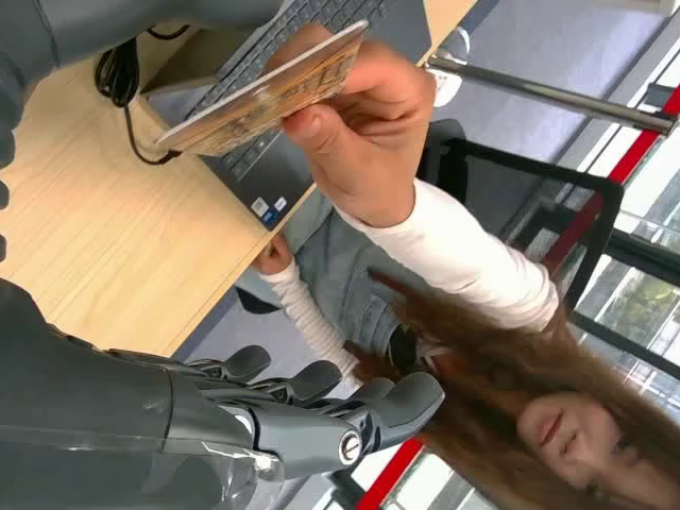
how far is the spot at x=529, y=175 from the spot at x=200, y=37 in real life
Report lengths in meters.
around 0.815 m
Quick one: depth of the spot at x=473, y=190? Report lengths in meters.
around 1.041 m
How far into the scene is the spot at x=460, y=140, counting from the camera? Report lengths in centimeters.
around 106.2 cm
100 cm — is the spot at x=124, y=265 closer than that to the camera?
yes
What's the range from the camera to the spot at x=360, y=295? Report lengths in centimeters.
around 82.8 cm
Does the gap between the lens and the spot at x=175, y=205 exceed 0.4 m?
yes
